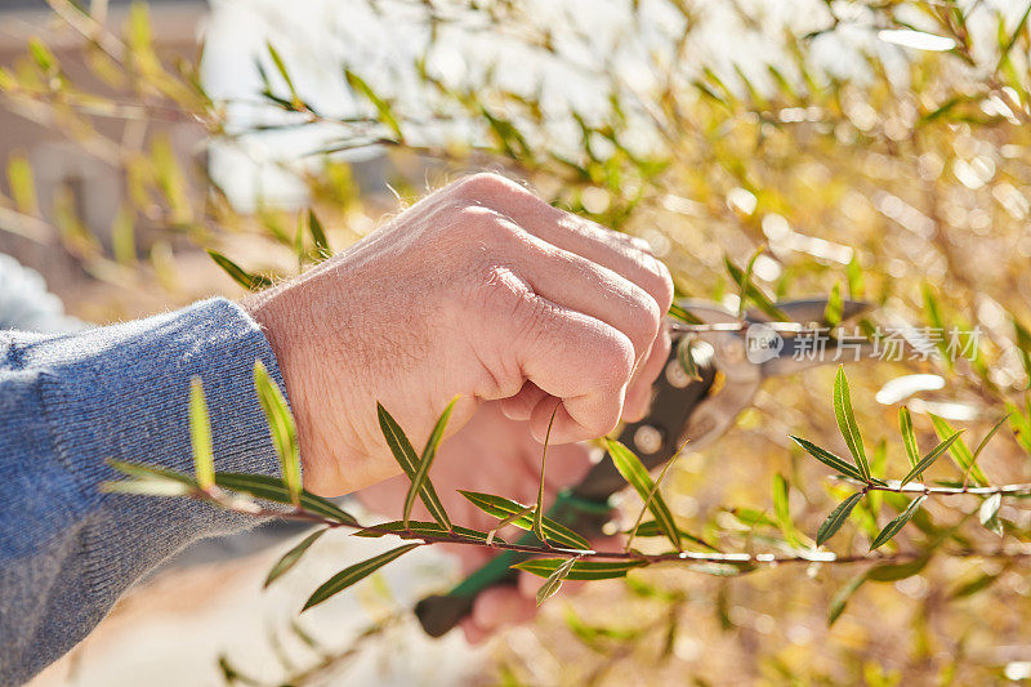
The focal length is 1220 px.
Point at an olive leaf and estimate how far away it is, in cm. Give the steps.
Pixel: (280, 429)
Edges: (259, 360), (299, 505)
Size in pixels = √((299 − 259)² + (505 − 360)²) = 150 px
Real size ≈ 3.5 cm
Depth = focal length × real size / size in pixels = 1220 × 3.5 / 150 = 28.5 cm
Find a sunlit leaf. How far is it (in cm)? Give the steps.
Pixel: (281, 494)
Edges: (215, 473), (357, 521)
Size in pixels = √((357 − 215)² + (521 − 473)²) = 150 px
Real size ≈ 3.6 cm
Depth = focal length × real size / size in pixels = 1220 × 3.6 / 150 = 29.3 cm
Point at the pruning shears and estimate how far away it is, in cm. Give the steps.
Pixel: (674, 419)
Edges: (423, 624), (825, 299)
Size in pixels = √((825 − 423)² + (624 − 299)²) = 517 px
Real size ≈ 19.4 cm
Depth = focal length × real size / size in pixels = 1220 × 19.4 / 517 = 45.8 cm
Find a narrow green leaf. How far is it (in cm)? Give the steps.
Pixel: (423, 530)
Edges: (353, 532), (504, 540)
Size in pixels = √((504 − 353)² + (540 − 532)²) = 151 px
Real size ≈ 3.9 cm
Depth = focal length × real size / size in pixels = 1220 × 3.9 / 151 = 31.5 cm
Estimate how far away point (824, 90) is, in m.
0.494
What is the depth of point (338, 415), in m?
0.370
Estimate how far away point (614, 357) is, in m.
0.351
